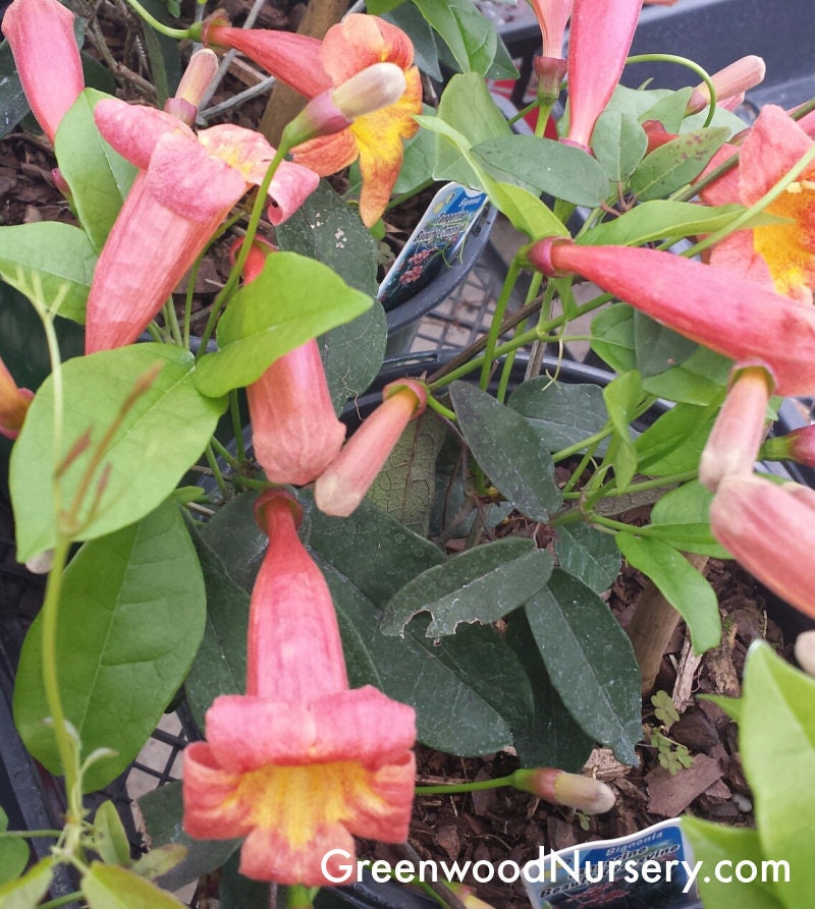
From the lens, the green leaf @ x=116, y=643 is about 211 millimeters away.
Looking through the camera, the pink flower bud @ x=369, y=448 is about 207 millimeters away.
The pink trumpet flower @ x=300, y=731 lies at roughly 179 millimeters from the camera.
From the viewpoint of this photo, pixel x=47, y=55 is 228 millimeters away.
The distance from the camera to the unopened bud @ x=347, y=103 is 196 millimeters.
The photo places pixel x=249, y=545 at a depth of 233 millimeters.
